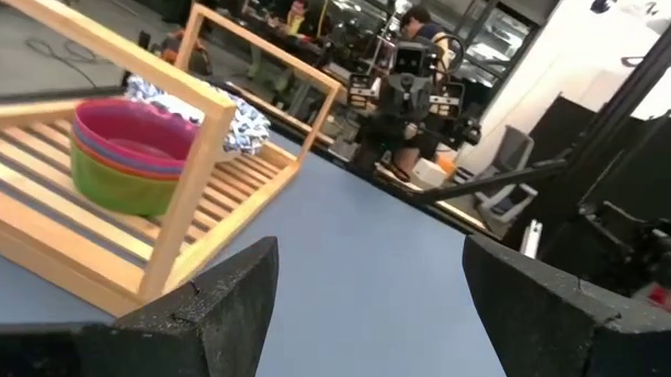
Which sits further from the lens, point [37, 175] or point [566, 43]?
point [566, 43]
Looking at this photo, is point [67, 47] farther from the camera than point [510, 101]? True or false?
false
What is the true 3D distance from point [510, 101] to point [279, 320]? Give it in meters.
5.07 meters
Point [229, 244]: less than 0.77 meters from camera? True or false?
true
